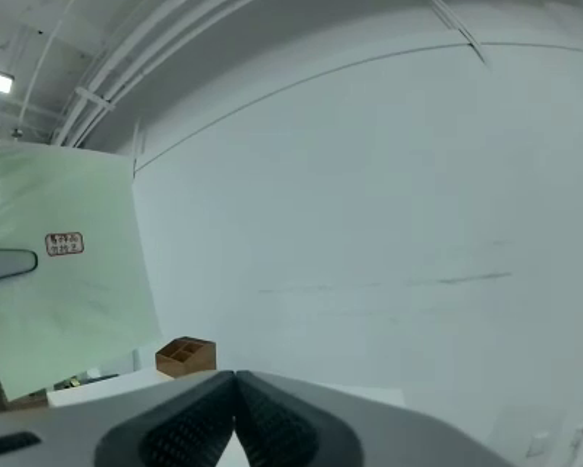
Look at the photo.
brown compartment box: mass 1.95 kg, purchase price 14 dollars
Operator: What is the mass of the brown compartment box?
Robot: The brown compartment box has a mass of 1.95 kg.
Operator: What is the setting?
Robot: It is an indoor space with a large white wall and exposed pipes overhead.
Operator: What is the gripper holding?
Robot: The gripper doesn't appear to be holding anything.
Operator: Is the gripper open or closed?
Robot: The gripper looks closed, with its two dark fingers meeting at the tips.
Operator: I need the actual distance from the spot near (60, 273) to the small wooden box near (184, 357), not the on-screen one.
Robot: approx. 64.0 centimetres
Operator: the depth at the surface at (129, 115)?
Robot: approx. 193.7 centimetres
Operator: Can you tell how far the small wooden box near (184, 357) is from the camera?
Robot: approx. 65.8 centimetres
